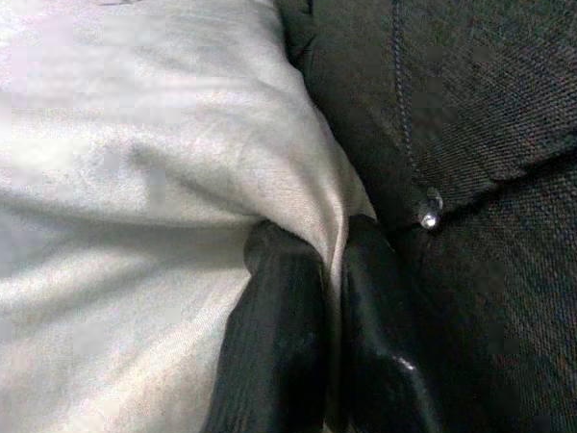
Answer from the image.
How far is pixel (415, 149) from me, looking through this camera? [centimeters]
I'd say 14.0 cm.
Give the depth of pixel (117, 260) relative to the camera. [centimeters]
10.8 cm, roughly.
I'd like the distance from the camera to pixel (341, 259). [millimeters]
Approximately 74 mm.
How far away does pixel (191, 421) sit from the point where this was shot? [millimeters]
88 mm.
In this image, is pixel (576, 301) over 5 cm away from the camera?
yes
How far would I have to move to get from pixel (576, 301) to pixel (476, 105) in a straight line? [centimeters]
5.5 cm
